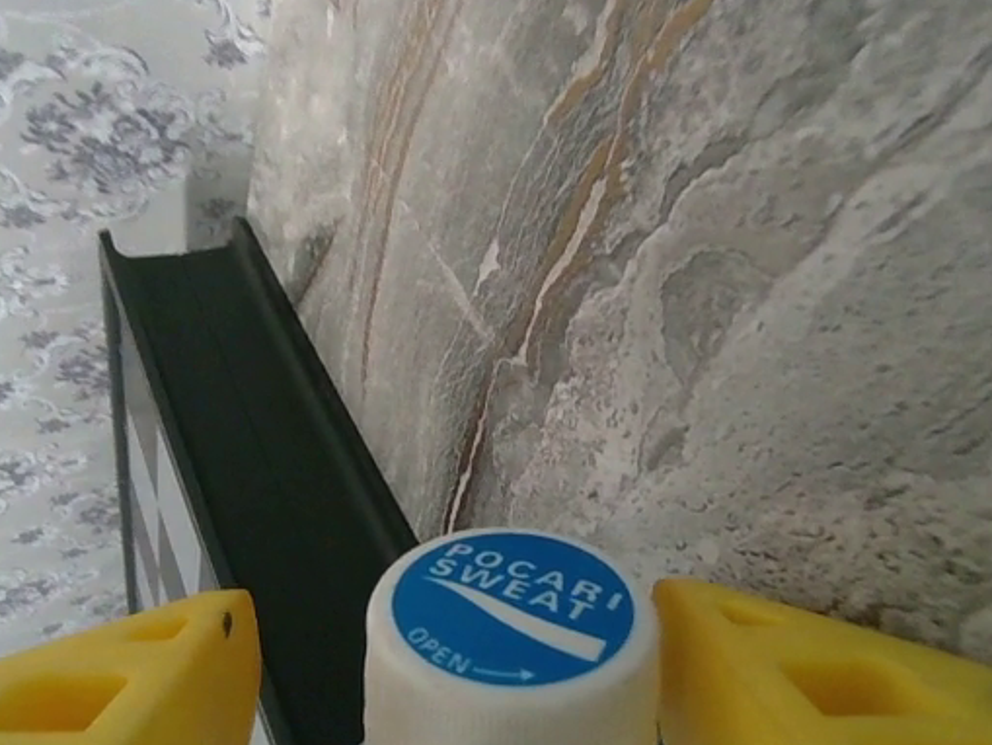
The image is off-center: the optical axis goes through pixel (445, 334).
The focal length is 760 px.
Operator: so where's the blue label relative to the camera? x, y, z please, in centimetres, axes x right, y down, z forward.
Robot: (0.6, 2.9, 7.9)
